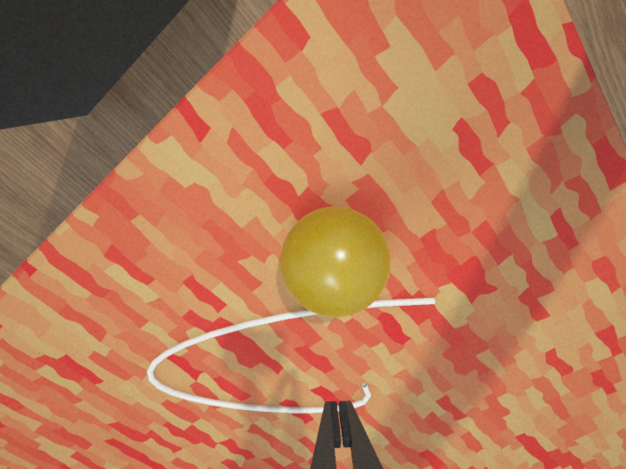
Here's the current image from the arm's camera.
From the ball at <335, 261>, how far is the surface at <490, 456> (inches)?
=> 12.7 inches
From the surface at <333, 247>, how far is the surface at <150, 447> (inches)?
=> 11.7 inches
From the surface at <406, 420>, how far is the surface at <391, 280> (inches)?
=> 6.2 inches
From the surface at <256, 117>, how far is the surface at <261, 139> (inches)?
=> 0.5 inches
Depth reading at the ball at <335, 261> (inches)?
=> 6.8 inches
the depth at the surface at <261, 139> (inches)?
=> 8.2 inches
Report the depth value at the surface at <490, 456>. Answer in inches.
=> 13.6 inches
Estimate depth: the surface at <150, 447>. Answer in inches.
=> 12.7 inches
